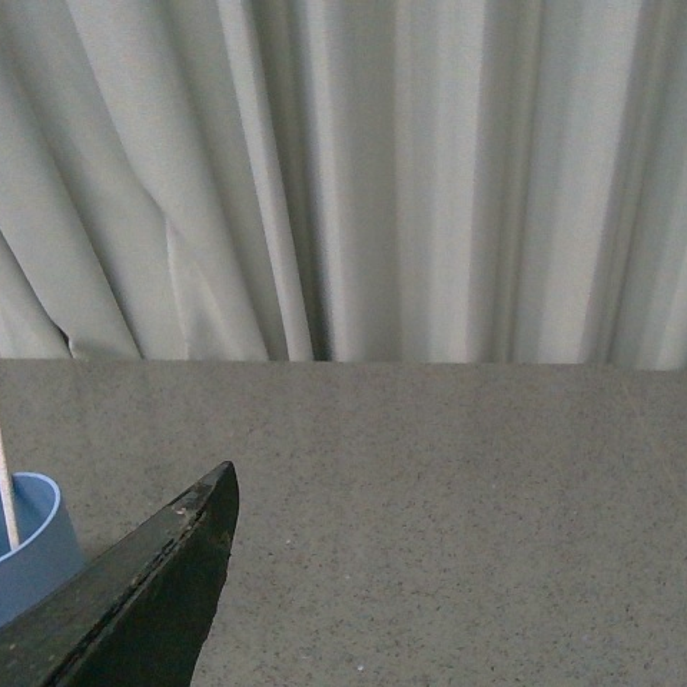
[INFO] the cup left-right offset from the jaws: 0.232 meters left
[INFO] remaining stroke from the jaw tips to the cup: 0.126 meters
